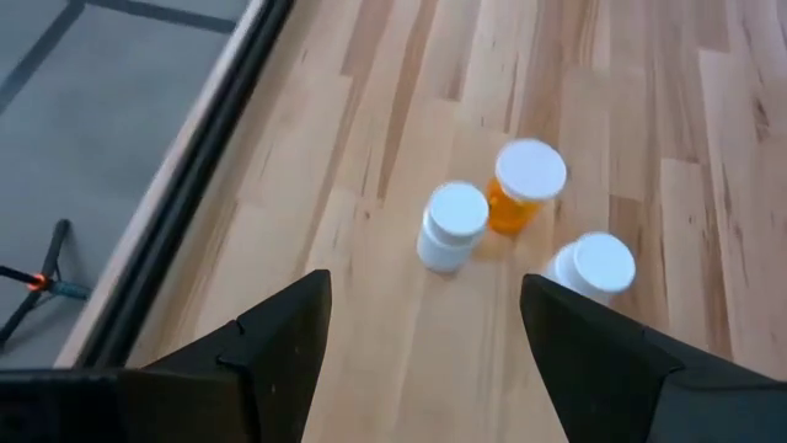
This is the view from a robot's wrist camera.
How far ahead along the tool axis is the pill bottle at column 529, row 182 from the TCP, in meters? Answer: 0.150 m
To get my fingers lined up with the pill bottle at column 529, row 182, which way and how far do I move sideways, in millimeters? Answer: 74 mm to the right
